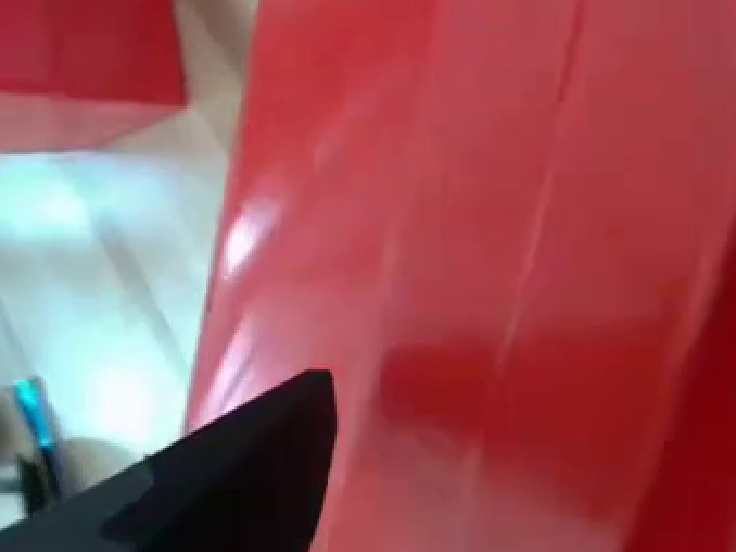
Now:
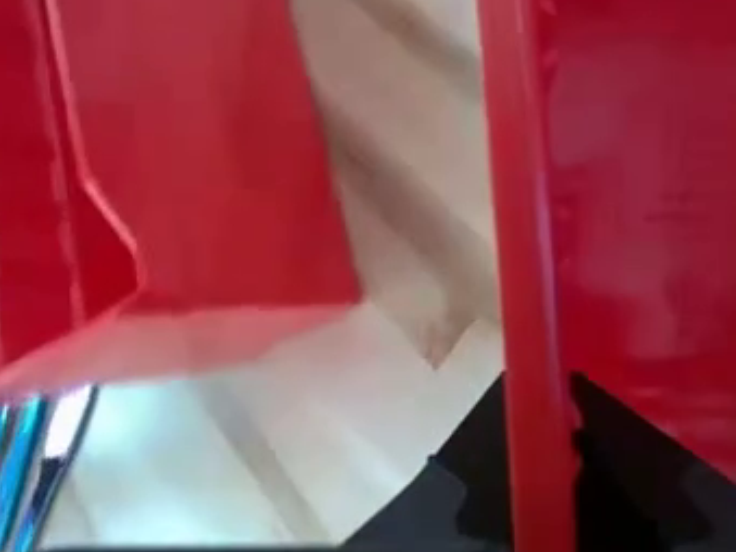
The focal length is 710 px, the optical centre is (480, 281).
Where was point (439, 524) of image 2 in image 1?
on the gripper
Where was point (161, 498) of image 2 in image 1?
[40, 264]
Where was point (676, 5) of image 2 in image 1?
out of view
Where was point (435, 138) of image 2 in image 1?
out of view
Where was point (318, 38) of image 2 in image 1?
out of view
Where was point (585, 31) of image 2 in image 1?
out of view
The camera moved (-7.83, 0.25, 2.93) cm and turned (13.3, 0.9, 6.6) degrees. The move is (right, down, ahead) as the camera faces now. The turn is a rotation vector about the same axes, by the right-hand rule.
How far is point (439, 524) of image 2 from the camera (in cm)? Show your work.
Match in image 1: it moves with the camera, so can't triangulate
Depth ~ 6.1 cm
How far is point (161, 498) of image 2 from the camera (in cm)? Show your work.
Match in image 1: (40, 264)
Lens distortion: small
Corrected for the turn = (40, 264) rotated by (-13.3, -0.9, -6.6) degrees = (21, 486)
Shift in x = 21 - 161 = -140 px
Pixels from centre = 21 - 480 = -459 px
Depth = (focal length * move right - pixels from centre * move ahead) / shift = (710 * (-7.83) - (-459) * 2.93) / (-140) = (-5559.3 - (-1344.87)) / (-140) = -4214.43 / (-140) = 30.1 cm
